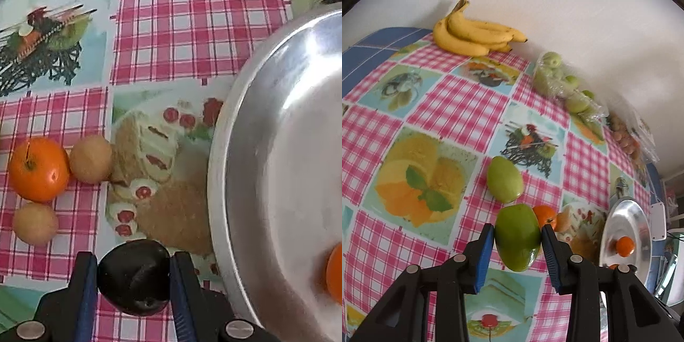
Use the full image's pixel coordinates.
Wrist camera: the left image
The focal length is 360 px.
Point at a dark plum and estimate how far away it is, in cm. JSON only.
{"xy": [134, 276], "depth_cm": 12.1}
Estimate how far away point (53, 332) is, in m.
0.081
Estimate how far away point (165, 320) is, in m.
0.176
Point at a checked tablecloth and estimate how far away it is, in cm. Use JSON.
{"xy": [178, 2], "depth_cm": 24.2}
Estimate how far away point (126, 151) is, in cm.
21.5
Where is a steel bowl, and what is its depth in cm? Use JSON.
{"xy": [249, 131], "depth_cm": 17.7}
